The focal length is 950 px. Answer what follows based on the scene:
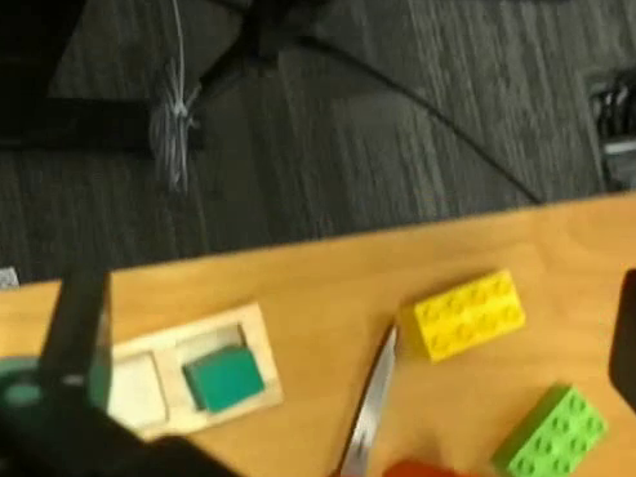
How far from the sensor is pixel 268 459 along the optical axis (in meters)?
0.520

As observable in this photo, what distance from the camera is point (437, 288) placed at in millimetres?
565

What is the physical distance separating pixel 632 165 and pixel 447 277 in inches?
48.43

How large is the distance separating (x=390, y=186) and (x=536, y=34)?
395 mm

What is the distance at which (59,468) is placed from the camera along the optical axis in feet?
0.317

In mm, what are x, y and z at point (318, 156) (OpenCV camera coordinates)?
(-2, -129, 1492)

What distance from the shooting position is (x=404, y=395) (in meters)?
0.552

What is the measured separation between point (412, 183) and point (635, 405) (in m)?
1.389

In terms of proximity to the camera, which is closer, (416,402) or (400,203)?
(416,402)

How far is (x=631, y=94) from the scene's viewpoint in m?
1.715

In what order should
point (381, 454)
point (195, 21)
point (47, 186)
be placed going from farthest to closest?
1. point (195, 21)
2. point (47, 186)
3. point (381, 454)

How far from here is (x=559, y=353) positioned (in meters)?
0.590

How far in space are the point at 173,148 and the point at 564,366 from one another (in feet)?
1.410

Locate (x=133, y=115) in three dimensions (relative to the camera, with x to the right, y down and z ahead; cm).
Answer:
(-27.0, -18.0, 135.6)

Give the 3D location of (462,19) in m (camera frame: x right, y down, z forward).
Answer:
(0.239, -0.369, 1.616)

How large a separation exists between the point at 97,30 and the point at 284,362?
3.198 feet

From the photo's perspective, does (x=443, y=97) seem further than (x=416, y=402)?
Yes

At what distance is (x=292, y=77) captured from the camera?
4.880 ft

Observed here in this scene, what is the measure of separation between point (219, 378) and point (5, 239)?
0.909m

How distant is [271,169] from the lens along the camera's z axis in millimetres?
1461

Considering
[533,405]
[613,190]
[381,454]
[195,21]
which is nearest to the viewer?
[381,454]

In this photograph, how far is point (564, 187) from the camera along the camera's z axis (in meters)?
1.656
